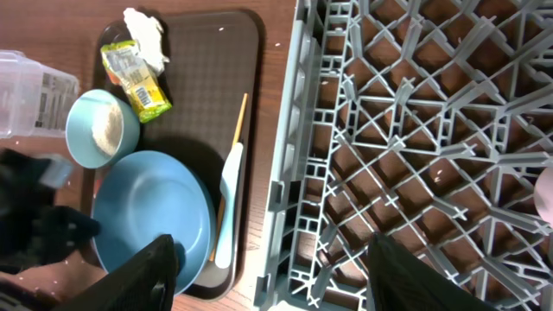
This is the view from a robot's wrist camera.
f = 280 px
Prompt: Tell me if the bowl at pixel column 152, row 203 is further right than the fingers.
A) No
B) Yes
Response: A) No

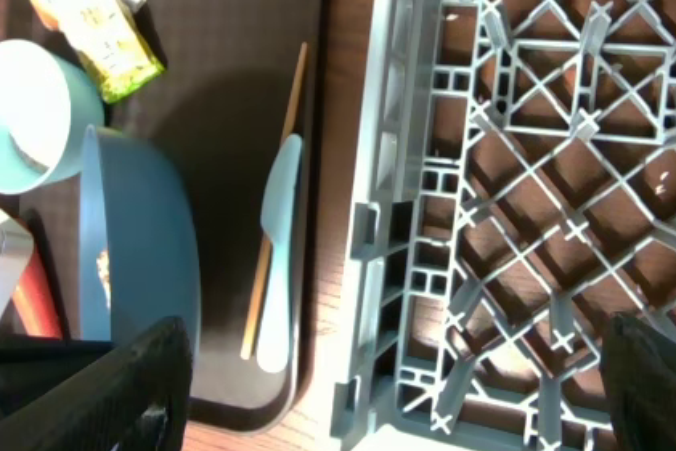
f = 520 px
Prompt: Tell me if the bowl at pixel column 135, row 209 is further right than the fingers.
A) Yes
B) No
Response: B) No

